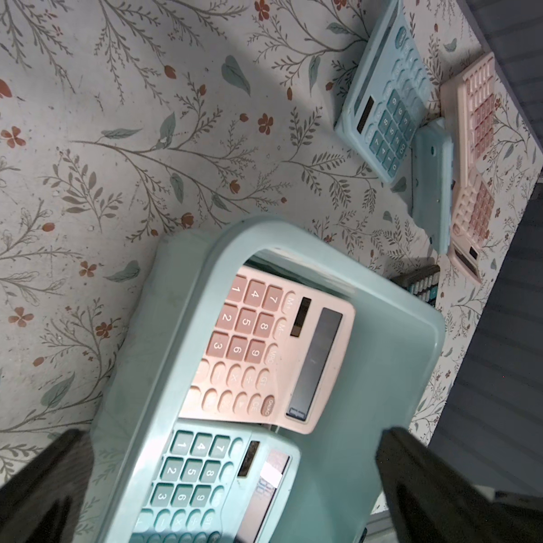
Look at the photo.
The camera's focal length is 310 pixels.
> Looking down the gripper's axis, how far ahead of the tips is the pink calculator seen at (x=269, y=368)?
I'd say 130 mm.
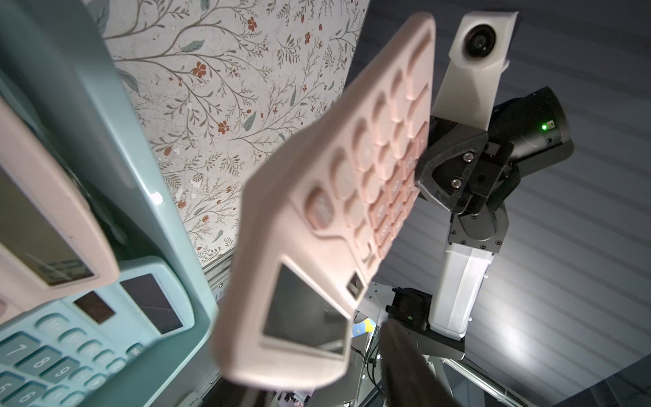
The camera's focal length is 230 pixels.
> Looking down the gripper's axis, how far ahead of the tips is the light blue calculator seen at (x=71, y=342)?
I'd say 33 mm.
